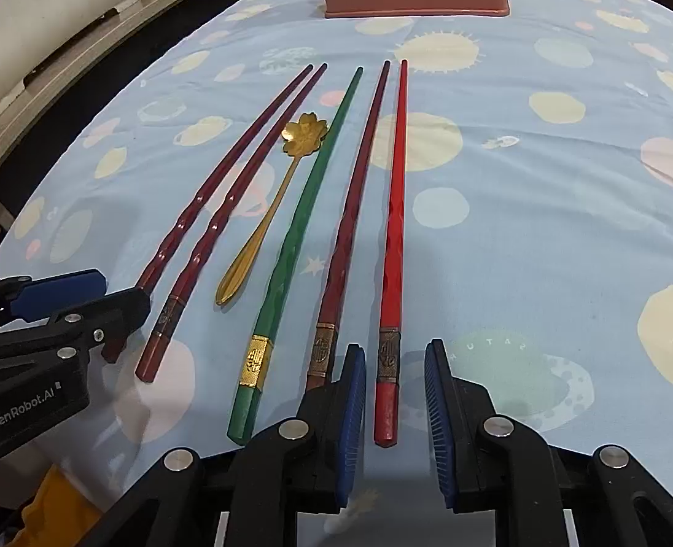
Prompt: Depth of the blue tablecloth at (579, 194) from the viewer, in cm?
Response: 14.6

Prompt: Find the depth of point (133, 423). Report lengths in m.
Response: 0.137

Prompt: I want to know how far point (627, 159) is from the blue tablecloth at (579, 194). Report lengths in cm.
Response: 4.6

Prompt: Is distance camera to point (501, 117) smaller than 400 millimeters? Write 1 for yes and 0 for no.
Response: 1

